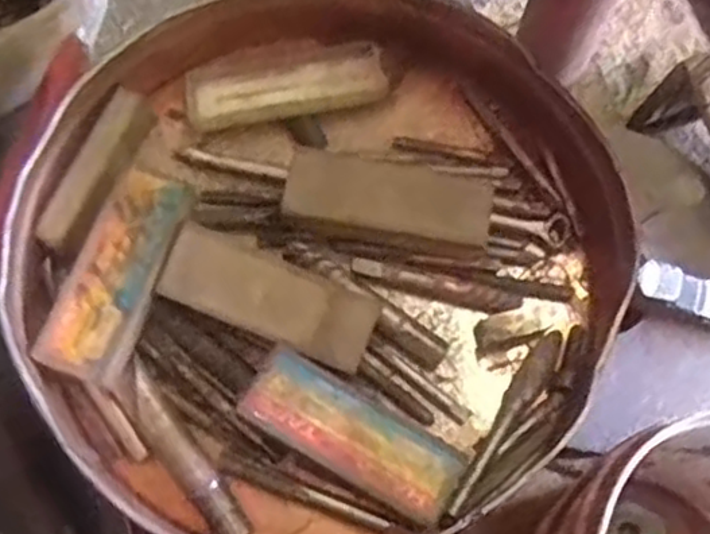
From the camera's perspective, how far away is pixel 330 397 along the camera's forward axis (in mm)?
287

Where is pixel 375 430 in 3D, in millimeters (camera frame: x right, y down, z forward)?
(7, 55, 285)

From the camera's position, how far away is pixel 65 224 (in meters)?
0.30

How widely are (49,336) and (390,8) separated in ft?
0.56

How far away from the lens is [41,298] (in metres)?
0.29

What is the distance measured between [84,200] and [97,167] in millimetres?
13

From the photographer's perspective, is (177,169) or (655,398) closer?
(177,169)

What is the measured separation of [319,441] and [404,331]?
0.169 feet

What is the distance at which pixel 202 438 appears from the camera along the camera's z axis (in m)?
0.30

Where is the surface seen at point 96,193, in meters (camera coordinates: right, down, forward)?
(-0.095, -0.027, 0.312)

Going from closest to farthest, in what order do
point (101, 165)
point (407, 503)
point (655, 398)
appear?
point (407, 503) < point (101, 165) < point (655, 398)

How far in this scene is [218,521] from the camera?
28.2 cm

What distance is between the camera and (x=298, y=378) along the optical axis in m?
0.29

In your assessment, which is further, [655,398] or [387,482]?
[655,398]

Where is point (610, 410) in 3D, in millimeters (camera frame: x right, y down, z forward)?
(183, 103, 611)

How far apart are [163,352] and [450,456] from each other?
4.23 inches

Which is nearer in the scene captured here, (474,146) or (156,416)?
(156,416)

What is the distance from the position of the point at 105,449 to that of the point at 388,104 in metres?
0.17

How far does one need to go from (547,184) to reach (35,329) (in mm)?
193

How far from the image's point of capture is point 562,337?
309mm

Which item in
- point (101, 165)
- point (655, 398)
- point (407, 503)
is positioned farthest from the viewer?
point (655, 398)

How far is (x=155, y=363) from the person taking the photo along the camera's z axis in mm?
303

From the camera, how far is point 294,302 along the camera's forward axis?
0.29 m
